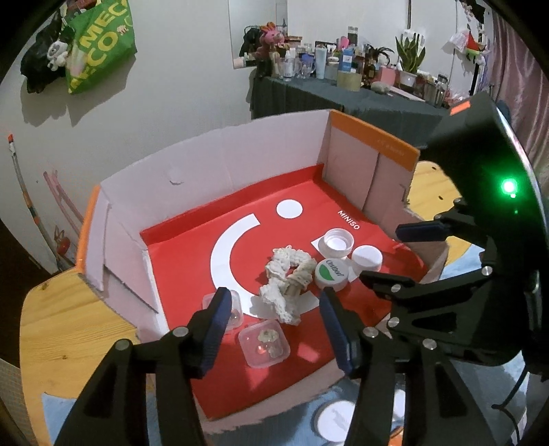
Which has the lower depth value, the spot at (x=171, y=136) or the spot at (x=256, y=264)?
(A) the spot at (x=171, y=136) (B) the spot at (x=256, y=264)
B
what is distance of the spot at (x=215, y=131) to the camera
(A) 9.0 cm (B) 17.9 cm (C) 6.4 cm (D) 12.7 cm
B
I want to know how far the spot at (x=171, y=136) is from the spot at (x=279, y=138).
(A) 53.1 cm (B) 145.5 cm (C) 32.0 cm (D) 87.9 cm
D
